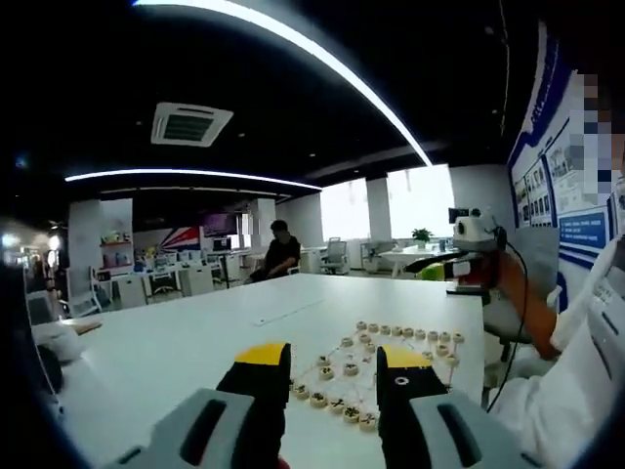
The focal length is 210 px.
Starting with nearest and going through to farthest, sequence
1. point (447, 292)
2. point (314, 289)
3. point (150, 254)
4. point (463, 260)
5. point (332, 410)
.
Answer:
point (332, 410) < point (463, 260) < point (447, 292) < point (314, 289) < point (150, 254)

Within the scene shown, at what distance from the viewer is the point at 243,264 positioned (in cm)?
541.5

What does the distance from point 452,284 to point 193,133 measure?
297.5cm

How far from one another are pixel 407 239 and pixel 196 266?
169.01 inches

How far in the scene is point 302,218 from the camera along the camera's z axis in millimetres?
6454

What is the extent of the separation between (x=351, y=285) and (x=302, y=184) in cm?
494.1

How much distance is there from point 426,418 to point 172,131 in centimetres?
291.6

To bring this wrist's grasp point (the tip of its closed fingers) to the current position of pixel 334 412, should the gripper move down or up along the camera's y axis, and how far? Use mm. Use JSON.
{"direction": "down", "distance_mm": 172}

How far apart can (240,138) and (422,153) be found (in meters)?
3.297

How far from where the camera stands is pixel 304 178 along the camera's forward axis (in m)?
5.287

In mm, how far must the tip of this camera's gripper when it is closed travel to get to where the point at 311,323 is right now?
476

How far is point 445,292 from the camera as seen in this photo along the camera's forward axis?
2.344ft

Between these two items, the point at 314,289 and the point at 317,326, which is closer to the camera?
the point at 317,326

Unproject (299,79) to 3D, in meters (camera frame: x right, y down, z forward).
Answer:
(-0.303, -1.891, 1.644)

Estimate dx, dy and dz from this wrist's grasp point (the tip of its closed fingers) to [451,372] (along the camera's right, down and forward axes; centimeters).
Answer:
(21.9, 15.7, 14.2)

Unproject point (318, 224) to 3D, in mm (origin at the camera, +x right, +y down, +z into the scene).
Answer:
(-243, -862, 6104)

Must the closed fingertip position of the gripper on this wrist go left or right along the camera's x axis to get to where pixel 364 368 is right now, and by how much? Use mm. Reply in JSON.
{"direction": "right", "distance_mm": 72}

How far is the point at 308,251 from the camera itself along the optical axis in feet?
14.652

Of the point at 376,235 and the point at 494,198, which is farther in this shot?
the point at 376,235

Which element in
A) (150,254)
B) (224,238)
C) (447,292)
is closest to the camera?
(447,292)

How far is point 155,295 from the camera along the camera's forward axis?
3.472 metres

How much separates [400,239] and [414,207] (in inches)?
33.19

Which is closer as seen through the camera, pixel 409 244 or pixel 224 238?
pixel 224 238

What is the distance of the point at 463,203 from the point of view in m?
3.790

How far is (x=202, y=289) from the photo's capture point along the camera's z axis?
2.744 meters

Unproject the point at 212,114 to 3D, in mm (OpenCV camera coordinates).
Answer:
(-1272, -1535, 1643)

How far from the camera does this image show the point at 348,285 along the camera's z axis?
1004 millimetres
